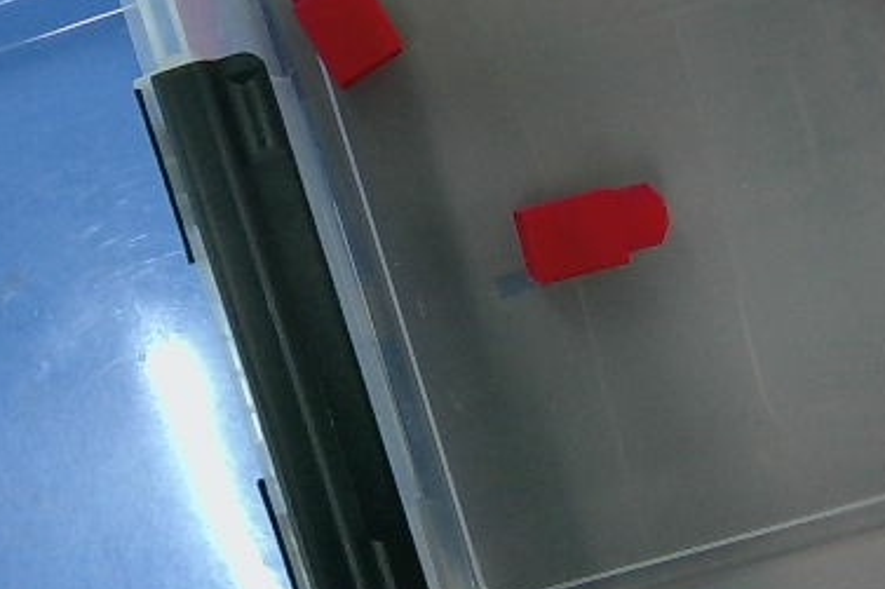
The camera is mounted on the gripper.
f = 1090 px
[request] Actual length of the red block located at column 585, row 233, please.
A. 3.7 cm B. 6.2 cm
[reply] B. 6.2 cm
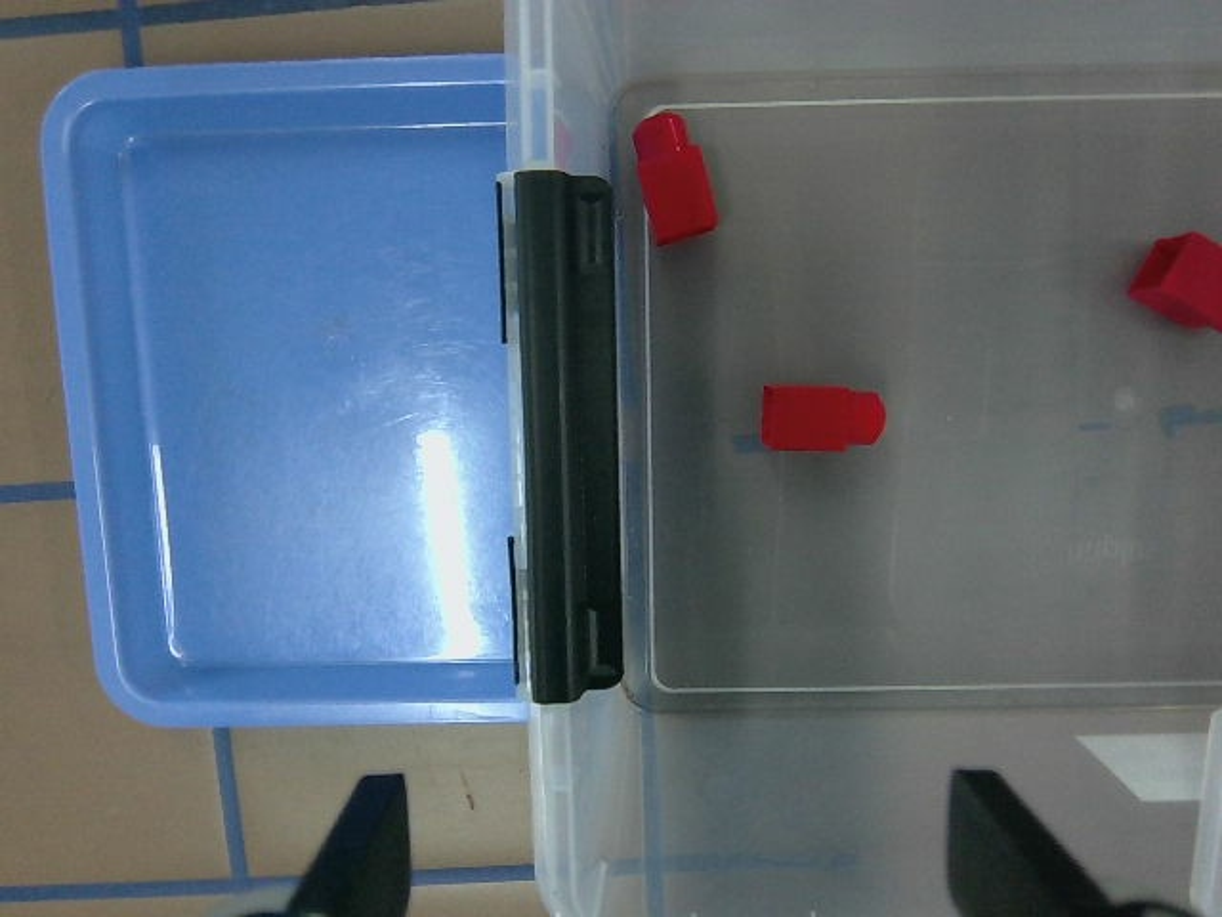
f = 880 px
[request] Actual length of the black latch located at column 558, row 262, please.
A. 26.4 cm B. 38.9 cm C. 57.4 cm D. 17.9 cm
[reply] D. 17.9 cm
